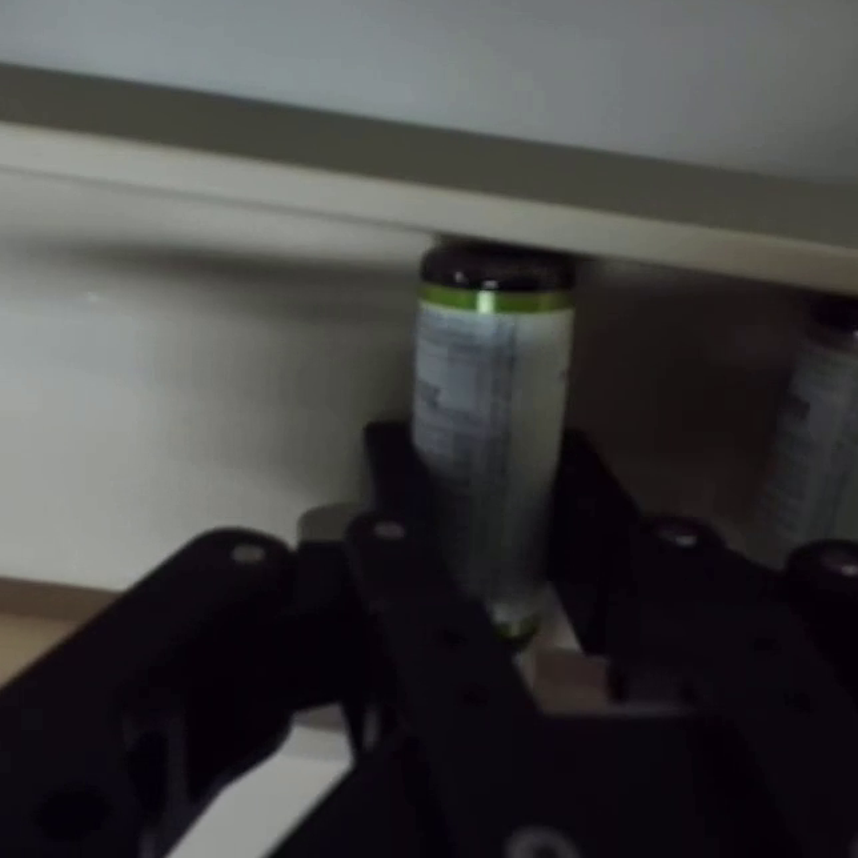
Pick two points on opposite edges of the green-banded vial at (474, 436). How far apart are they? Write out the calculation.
True size ≈ 2.3 cm
Endpoints: (411, 432), (561, 443)
Size in pixels = √((561 − 411)² + (443 − 432)²) = 150 px
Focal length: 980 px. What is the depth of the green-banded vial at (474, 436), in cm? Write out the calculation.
Distance from the camera = focal length × true size / size in pixels = 980 × 2.3 / 150 = 15.0 cm
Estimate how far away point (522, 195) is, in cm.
15.7
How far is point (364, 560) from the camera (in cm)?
12.1
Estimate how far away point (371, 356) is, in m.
0.168
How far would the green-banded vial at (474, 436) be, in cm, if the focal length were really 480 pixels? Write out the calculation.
Distance from the camera = focal length × true size / size in pixels = 480 × 2.3 / 150 = 7.4 cm
